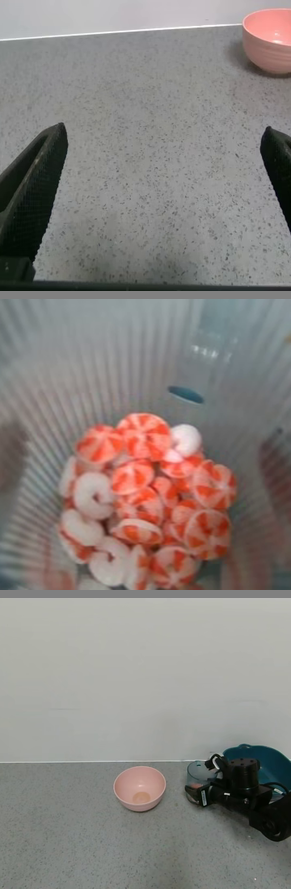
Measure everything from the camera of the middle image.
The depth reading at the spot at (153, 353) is 14.1 centimetres.
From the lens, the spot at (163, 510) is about 13.3 centimetres away.
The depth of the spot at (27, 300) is 11.2 centimetres.
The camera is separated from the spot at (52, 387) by 12.9 centimetres.
